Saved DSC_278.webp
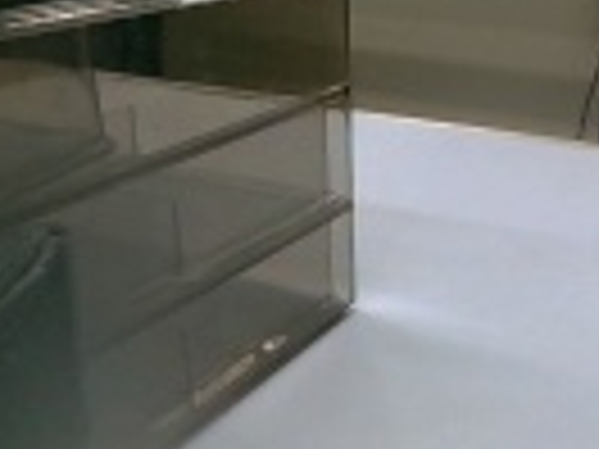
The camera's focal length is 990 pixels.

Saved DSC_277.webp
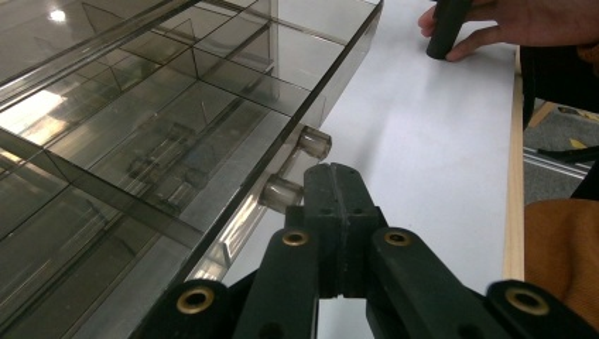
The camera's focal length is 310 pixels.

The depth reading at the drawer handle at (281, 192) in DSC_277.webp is 99 mm.
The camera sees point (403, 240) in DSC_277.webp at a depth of 71 mm.
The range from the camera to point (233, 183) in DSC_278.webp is 282 mm.
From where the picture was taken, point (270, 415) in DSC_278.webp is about 286 mm away.
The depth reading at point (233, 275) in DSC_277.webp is 162 mm.
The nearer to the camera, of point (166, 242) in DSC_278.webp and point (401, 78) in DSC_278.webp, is point (166, 242) in DSC_278.webp.
